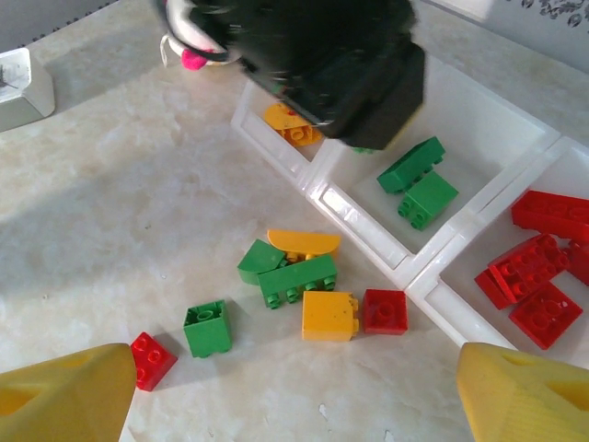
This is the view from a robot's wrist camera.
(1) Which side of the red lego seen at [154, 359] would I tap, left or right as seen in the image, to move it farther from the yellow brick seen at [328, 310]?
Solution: right
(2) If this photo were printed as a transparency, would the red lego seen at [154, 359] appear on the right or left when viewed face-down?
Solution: right
